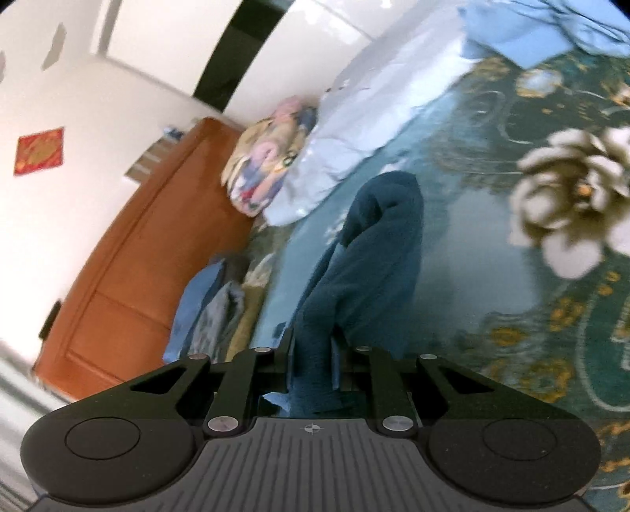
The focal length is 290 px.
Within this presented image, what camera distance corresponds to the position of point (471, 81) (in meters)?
0.367

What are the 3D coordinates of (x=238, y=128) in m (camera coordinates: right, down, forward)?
(-0.535, -1.024, 1.905)

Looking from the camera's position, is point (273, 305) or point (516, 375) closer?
point (516, 375)

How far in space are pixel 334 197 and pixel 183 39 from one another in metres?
1.857

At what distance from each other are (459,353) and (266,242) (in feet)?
2.933

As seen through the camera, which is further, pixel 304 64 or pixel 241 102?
pixel 241 102

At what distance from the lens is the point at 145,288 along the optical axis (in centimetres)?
102.8

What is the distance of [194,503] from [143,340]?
3.650 feet

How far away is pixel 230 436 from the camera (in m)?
0.054

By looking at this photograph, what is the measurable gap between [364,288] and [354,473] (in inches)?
4.13

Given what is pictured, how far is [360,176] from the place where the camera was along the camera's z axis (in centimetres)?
59.4

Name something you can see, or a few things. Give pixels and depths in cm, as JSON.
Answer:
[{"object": "pale blue quilt", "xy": [377, 102], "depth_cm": 54.6}, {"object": "patterned pillow", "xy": [264, 166], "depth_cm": 120.3}, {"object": "wooden headboard", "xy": [137, 256], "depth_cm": 106.9}]

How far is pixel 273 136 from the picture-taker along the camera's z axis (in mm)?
1144

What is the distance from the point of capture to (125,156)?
1367 millimetres

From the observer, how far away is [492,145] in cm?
27.9

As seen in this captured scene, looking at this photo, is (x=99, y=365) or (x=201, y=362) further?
(x=99, y=365)

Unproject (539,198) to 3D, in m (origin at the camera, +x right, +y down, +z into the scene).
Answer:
(0.199, -0.063, 0.196)

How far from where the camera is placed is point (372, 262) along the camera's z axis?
0.146 metres
